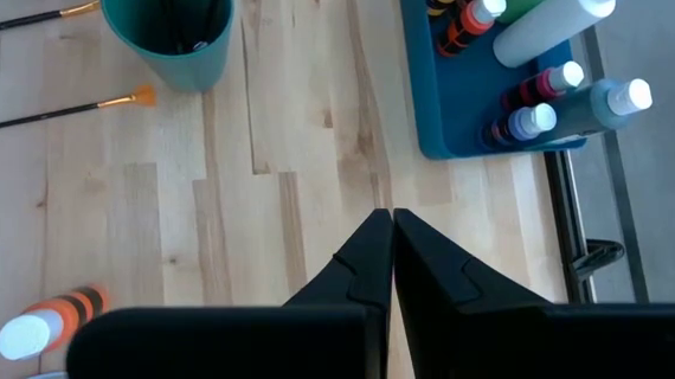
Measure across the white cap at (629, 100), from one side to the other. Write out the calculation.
True size ≈ 2.6 cm
Opposite edges: (625, 83), (633, 112)
Size in the image = √((633 − 625)² + (112 − 83)²) = 30 px
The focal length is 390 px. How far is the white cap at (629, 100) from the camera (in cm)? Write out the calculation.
Distance = focal length × true size ÷ size in the image = 390 × 2.6 ÷ 30 = 33.8 cm
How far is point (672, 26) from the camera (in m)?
1.867
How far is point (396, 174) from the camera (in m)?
0.432
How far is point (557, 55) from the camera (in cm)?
46.0
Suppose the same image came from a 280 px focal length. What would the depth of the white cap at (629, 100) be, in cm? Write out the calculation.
Distance = focal length × true size ÷ size in the image = 280 × 2.6 ÷ 30 = 24.3 cm
